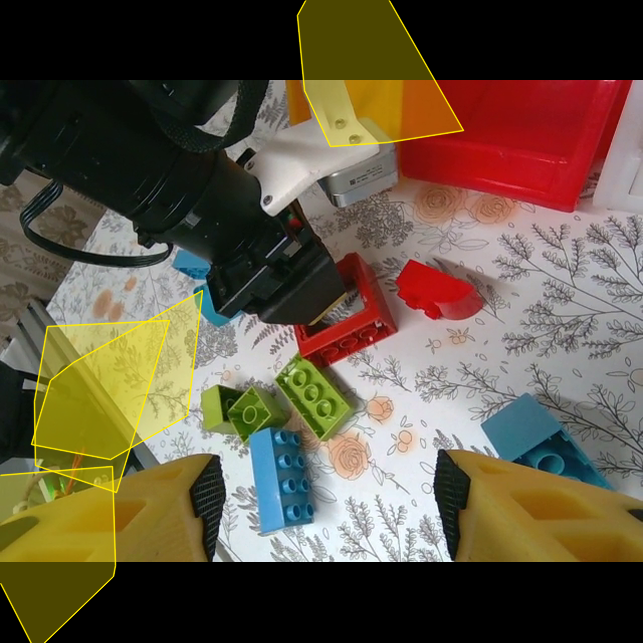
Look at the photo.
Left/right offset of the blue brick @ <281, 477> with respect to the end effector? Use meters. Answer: Left: 0.03 m.
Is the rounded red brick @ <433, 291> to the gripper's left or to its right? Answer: Right.
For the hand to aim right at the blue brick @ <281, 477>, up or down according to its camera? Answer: Down.
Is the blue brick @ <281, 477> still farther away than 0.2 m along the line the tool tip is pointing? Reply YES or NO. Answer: NO.
